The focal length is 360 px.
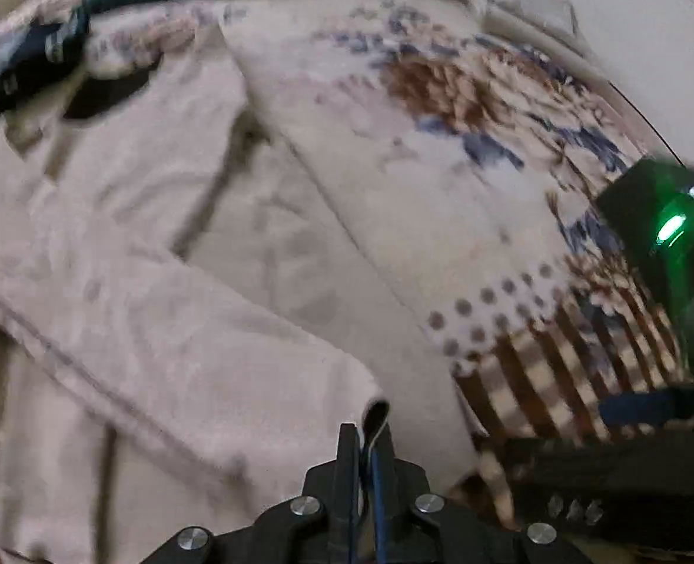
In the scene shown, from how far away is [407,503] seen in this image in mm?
73

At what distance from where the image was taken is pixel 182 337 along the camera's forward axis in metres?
0.153

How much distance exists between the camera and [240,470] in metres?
0.123

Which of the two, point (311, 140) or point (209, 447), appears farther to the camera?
point (311, 140)

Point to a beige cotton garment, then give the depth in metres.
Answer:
(131, 269), 0.176 metres

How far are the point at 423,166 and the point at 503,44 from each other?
11.66 inches

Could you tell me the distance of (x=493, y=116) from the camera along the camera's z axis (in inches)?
10.85

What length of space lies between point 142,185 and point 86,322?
0.104 meters

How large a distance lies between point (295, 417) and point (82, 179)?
0.248m

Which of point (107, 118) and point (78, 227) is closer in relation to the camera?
point (78, 227)

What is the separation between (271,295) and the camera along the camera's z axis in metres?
0.193

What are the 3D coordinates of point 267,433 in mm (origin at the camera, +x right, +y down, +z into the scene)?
(-32, 58, 128)

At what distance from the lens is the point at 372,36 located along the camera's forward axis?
0.315m

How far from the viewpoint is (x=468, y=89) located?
0.949 ft

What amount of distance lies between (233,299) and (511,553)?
146 mm

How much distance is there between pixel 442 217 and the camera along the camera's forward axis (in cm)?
21.9

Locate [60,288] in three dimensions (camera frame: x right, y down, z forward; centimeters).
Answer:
(-17.9, -0.4, 17.2)
